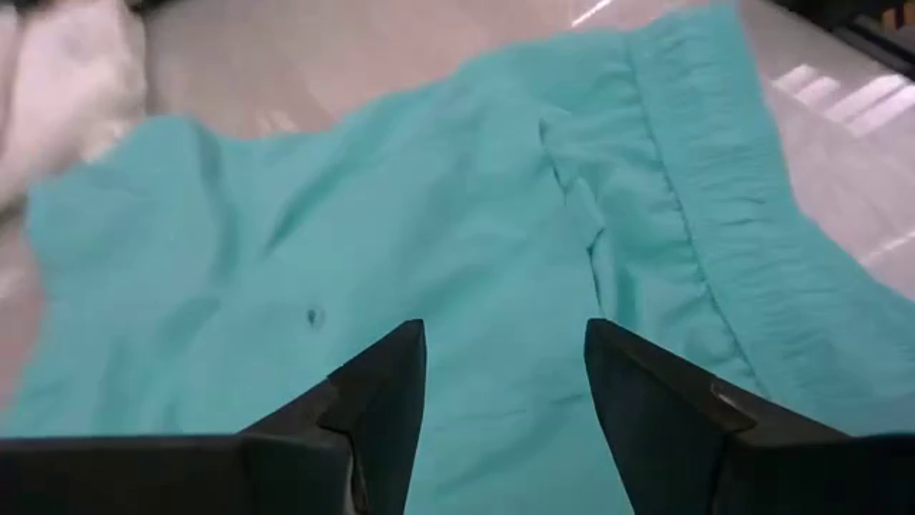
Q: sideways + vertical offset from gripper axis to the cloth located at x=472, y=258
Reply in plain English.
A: Move the gripper 0.005 m to the left and 0.027 m down.
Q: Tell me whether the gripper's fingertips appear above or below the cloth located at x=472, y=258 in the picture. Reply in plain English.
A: The gripper's fingertips appear below the cloth located at x=472, y=258 in the picture.
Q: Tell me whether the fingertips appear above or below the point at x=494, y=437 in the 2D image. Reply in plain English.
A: In the 2D image, the fingertips are above the point at x=494, y=437.
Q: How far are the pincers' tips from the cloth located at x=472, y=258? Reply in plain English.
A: 0.140 m, roughly.
